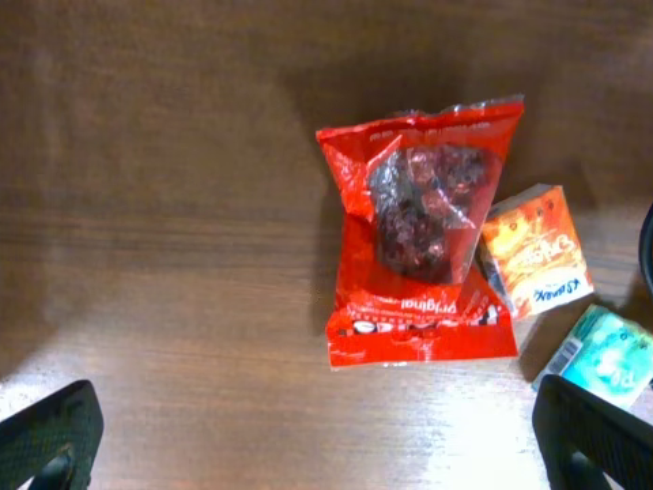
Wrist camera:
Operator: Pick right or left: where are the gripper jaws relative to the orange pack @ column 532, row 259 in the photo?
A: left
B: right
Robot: A
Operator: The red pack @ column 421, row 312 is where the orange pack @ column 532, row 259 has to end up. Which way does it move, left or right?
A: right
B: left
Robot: B
